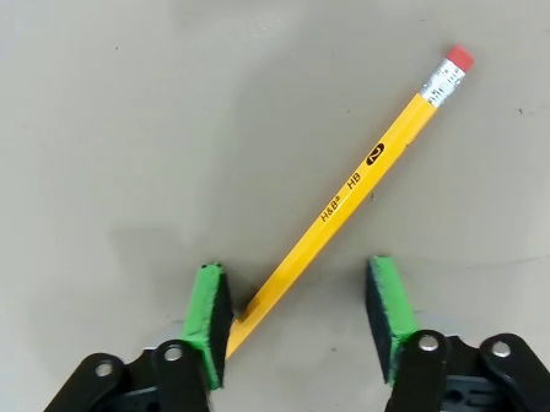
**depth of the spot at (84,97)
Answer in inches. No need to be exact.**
Around 5 in.

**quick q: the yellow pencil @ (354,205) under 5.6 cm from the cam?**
No

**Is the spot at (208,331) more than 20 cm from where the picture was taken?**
No

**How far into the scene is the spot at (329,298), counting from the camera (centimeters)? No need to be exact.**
Roughly 15 cm from the viewpoint.

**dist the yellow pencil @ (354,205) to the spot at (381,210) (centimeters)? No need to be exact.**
roughly 1 cm

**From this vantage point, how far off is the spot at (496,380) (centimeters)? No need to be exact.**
Around 9 cm.

